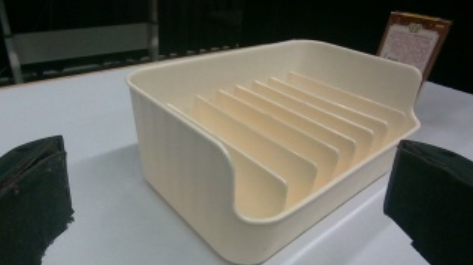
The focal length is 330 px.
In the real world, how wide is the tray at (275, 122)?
Just about 23.4 centimetres.
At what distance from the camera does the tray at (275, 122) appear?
Around 25.0 centimetres.
